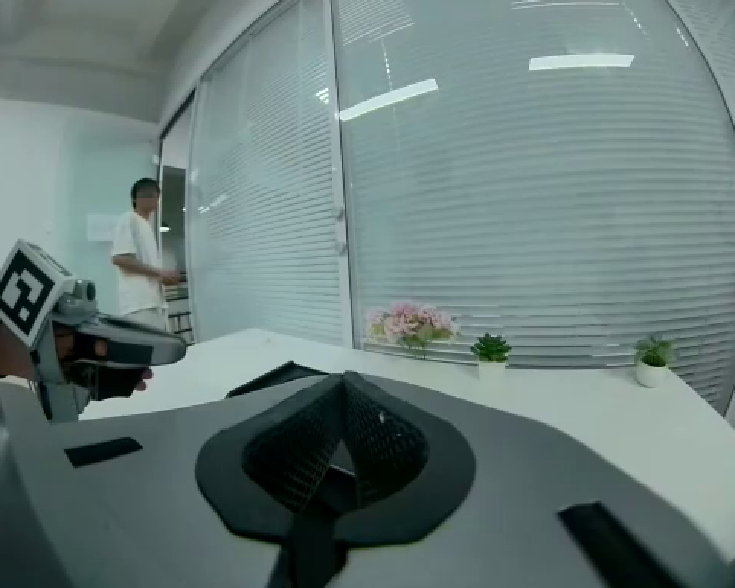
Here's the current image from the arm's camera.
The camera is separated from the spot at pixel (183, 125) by 1.283 metres.
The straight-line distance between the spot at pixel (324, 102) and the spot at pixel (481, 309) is 0.732 metres.
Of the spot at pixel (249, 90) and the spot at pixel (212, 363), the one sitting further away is the spot at pixel (249, 90).
